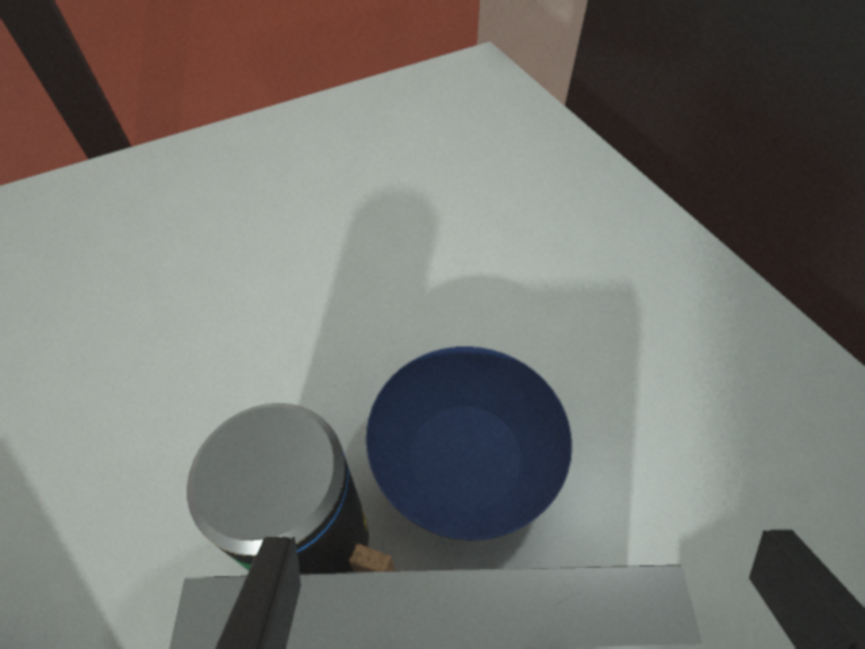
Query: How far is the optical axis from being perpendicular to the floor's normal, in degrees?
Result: Roughly 55 degrees.
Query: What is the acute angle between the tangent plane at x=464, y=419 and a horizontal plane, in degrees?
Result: Roughly 0 degrees.
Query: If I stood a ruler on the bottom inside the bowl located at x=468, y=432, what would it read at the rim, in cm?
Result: Roughly 4 centimeters.
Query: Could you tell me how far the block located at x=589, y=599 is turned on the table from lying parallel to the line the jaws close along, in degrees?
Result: Roughly 0 degrees.
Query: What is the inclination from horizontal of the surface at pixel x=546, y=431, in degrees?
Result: Roughly 54 degrees.
